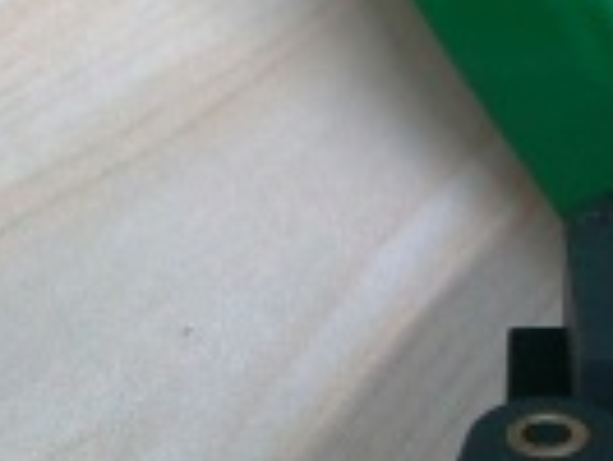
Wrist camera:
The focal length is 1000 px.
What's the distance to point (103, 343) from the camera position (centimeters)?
I'd say 12.1cm.
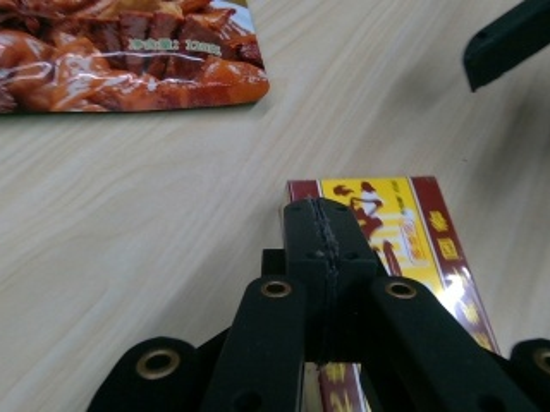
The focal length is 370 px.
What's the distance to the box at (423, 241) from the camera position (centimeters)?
I'd say 12.8cm.
